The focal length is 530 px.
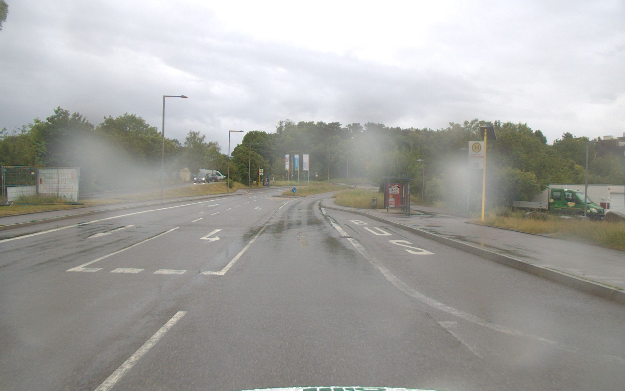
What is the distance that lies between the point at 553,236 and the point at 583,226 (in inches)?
64.7

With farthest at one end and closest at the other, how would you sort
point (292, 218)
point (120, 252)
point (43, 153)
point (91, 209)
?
point (292, 218)
point (43, 153)
point (91, 209)
point (120, 252)

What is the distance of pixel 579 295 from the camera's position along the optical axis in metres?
7.39

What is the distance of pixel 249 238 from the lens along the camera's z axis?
14852 millimetres

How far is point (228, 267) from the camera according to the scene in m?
9.66

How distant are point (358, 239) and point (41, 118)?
39.1 m

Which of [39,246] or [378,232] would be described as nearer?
[39,246]

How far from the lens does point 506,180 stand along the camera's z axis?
132 feet

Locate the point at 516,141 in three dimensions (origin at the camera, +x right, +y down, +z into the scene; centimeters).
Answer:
(2292, -562, 6068)

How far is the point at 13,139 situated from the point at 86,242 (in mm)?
33519

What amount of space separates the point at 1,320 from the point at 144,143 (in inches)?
2413

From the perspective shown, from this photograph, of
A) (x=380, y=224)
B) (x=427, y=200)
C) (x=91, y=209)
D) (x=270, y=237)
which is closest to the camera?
(x=270, y=237)

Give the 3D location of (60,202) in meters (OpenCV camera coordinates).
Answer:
(-12.54, 0.46, 25.59)

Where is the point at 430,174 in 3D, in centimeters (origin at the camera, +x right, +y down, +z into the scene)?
(1275, -190, 5917)

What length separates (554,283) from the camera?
26.9 ft

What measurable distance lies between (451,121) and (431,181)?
12012mm

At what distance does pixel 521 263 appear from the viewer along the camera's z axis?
34.9 feet

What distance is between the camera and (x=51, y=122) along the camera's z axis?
139ft

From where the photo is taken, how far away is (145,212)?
23.5 metres

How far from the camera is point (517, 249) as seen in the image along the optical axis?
38.0 ft

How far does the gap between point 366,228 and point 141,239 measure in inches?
341

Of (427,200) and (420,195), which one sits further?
(420,195)
